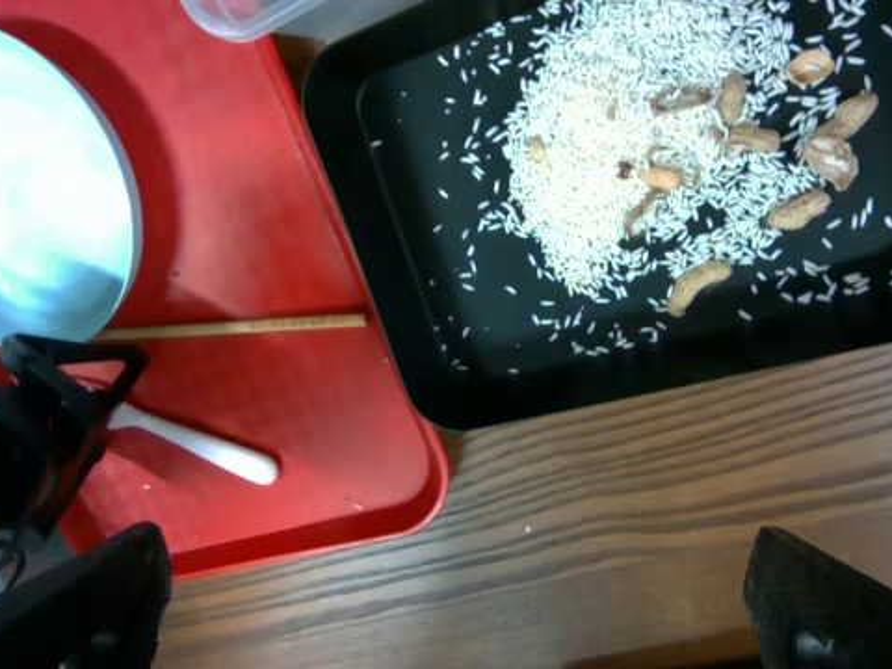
How far is the black tray at (378, 82) laterally from where the fingertips are (mm)? Leave out the unit. Positive means right. -> -40
Would you say the plate at (2, 184) is less than 220 millimetres from the gripper's fingertips? (Y/N) -> N
How much more must the gripper move forward for its fingers to be level with the chopstick at (341, 322) (mm)? Leave out the unit. -> 236
hmm, the chopstick at (341, 322)... left of my hand or right? -> left
